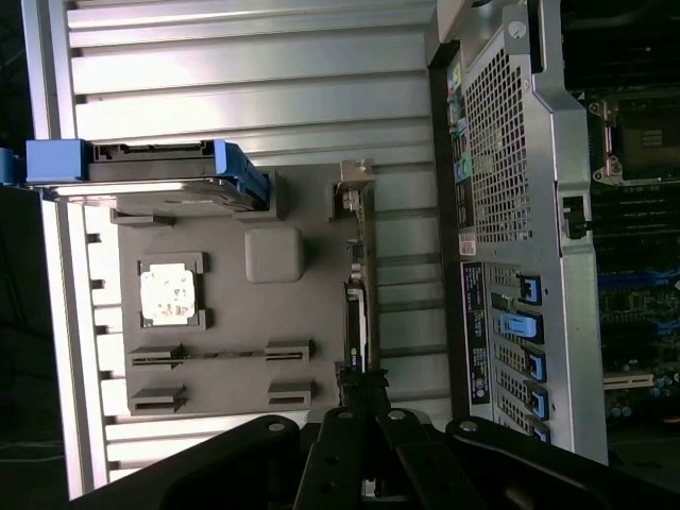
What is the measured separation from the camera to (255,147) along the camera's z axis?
359mm

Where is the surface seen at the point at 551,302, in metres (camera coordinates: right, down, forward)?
(0.105, 0.021, 0.204)

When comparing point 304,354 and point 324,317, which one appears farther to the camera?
point 324,317

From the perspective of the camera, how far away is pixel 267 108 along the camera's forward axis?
358 millimetres

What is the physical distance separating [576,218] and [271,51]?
283 millimetres

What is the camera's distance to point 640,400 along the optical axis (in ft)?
1.127

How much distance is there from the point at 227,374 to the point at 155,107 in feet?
0.777

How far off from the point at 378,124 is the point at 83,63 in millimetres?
260

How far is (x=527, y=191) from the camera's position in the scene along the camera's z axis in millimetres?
222

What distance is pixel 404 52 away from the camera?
355 millimetres

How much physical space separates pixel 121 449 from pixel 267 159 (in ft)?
0.936

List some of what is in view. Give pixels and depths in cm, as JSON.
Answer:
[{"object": "gpu", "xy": [357, 276], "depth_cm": 28.8}]

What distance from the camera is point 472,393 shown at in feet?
1.139

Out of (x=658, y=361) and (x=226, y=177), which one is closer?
(x=226, y=177)

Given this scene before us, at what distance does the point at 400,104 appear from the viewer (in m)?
0.357

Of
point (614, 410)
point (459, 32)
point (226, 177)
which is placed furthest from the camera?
point (614, 410)

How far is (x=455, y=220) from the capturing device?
0.344 m

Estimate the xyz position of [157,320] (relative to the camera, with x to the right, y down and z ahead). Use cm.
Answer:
(-14.8, 4.9, 34.0)
